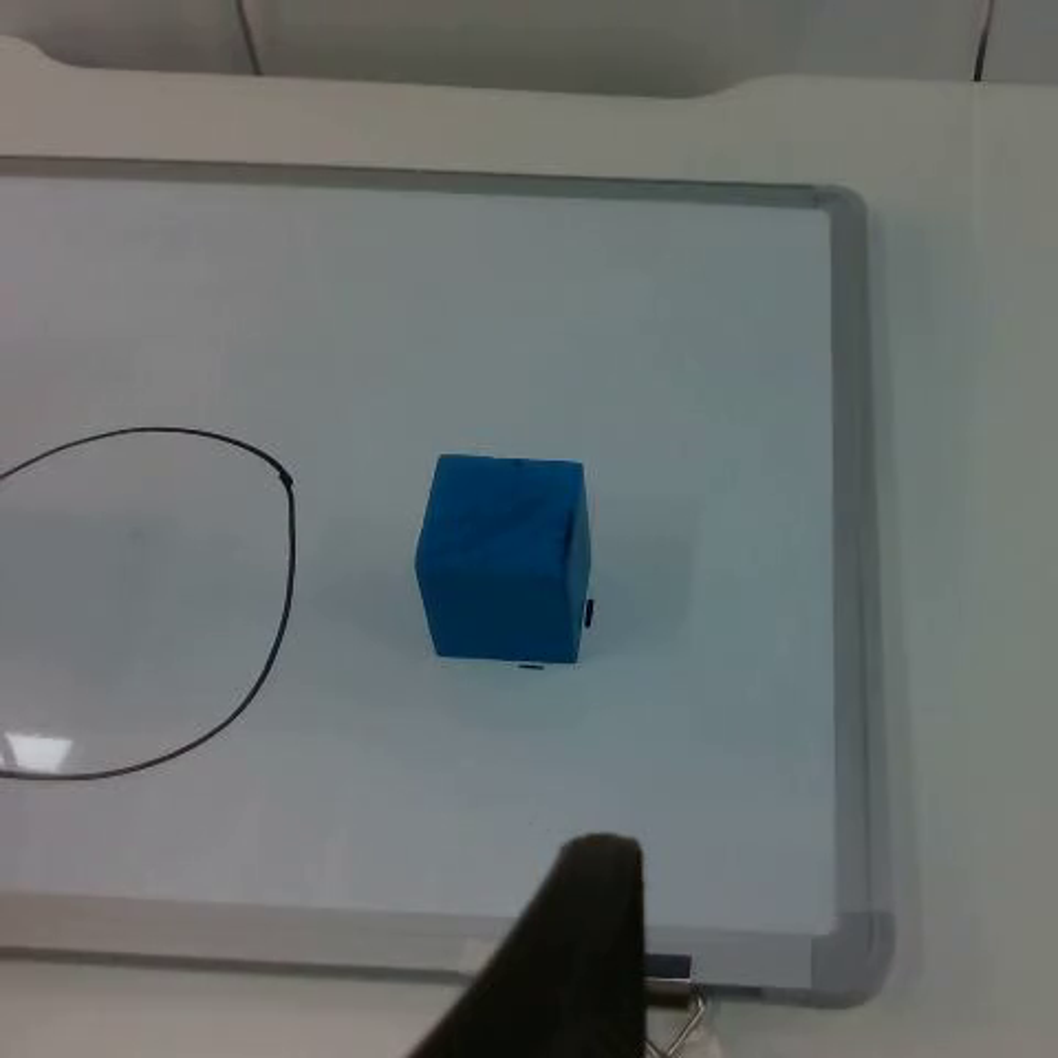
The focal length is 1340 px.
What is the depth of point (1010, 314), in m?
0.587
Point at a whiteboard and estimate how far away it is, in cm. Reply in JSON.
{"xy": [364, 325], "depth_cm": 57.5}
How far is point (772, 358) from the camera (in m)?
0.565
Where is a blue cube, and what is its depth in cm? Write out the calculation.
Pixel: (501, 549)
Opposite edges: (496, 658), (509, 460)
Size in pixels = √((509 − 496)² + (658 − 460)²) = 198 px
Actual size ≈ 6.7 cm
Depth = focal length × actual size ÷ size in pixels = 1340 × 6.7 ÷ 198 = 45.3 cm
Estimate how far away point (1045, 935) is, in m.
0.402
